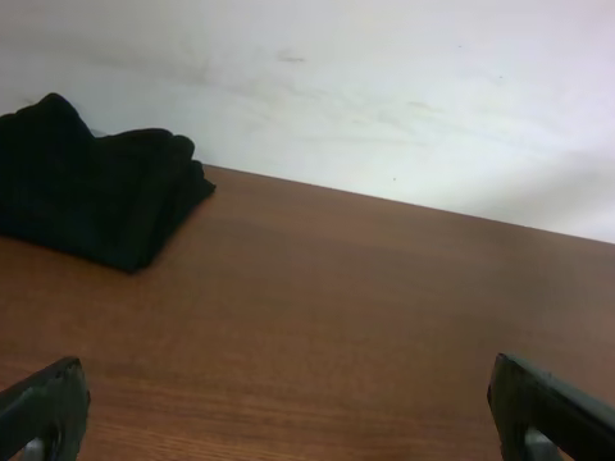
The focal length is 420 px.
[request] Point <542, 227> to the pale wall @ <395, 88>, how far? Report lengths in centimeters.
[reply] Straight-line distance, point <542, 227> to the pale wall @ <395, 88>: 32.7cm.
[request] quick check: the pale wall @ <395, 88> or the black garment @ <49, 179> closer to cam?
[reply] Comparing the pale wall @ <395, 88> with the black garment @ <49, 179>, the nearer to the camera is the black garment.
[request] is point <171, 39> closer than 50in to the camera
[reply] Yes.
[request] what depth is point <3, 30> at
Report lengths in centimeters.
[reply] Point <3, 30> has a depth from the camera of 54.8cm.
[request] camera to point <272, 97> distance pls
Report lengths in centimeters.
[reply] Point <272, 97> lies at roughly 58.2cm from the camera.
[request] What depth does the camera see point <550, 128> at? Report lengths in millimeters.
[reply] The estimated depth of point <550, 128> from the camera is 591mm.
